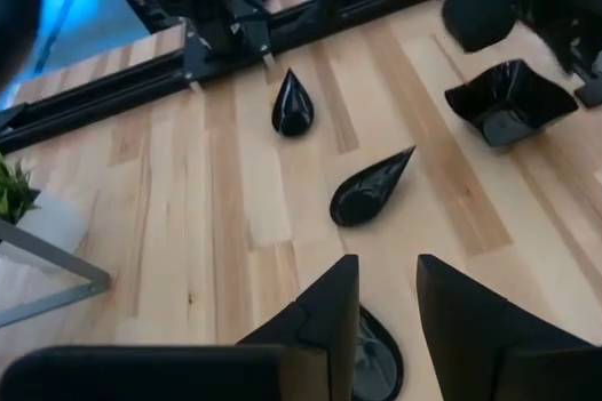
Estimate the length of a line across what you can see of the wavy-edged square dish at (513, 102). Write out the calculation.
Actual size ≈ 7.4 cm
Edge pixels: (492, 66), (529, 135)
Apparent size = √((529 − 492)² + (135 − 66)²) = 78 px
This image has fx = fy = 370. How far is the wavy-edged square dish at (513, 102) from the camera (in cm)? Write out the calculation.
Depth = focal length × actual size / apparent size = 370 × 7.4 / 78 = 35.1 cm
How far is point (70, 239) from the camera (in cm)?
38.0
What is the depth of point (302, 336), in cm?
6.1
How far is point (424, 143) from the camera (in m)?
0.369
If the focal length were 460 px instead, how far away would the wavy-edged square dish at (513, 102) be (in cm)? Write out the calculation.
Depth = focal length × actual size / apparent size = 460 × 7.4 / 78 = 43.6 cm
